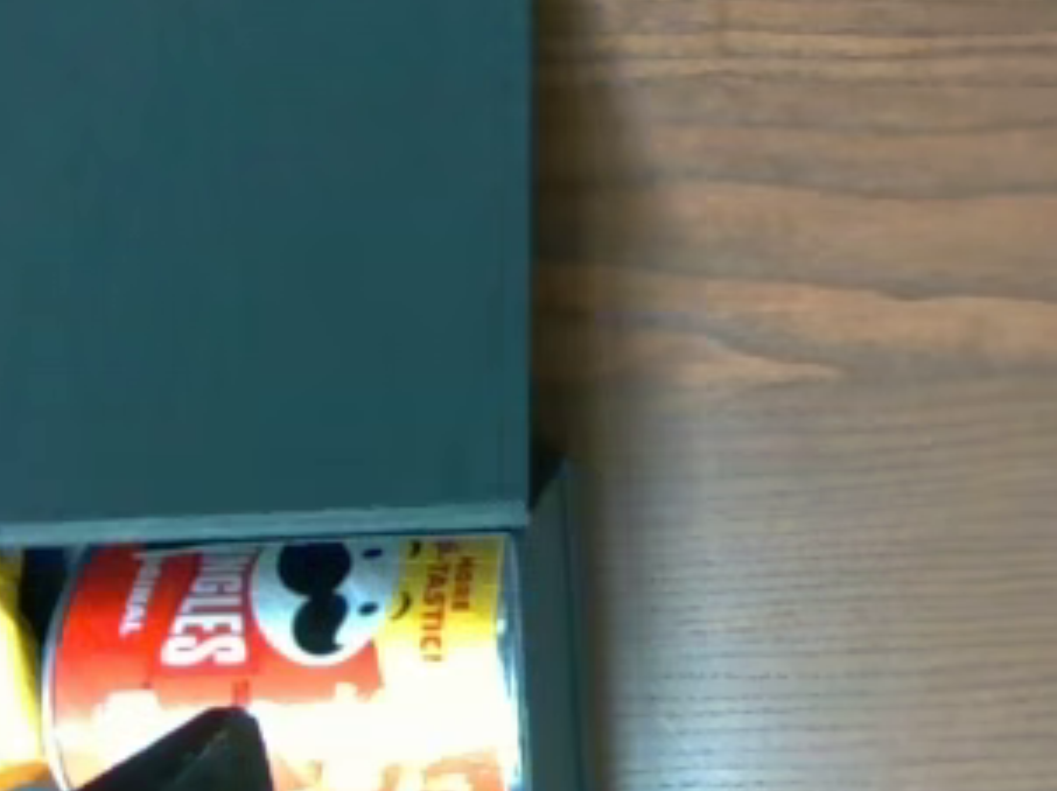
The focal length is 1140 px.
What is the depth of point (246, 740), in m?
0.093
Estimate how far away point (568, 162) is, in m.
0.295
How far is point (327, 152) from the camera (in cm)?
24.9
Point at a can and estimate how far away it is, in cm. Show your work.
Location: (330, 631)
Opposite edges: (46, 679), (508, 670)
Size in pixels = √((508 - 46)² + (679 - 670)²) = 462 px
Real size ≈ 9.7 cm
Distance from the camera = focal length × real size / size in pixels = 1140 × 9.7 / 462 = 23.9 cm
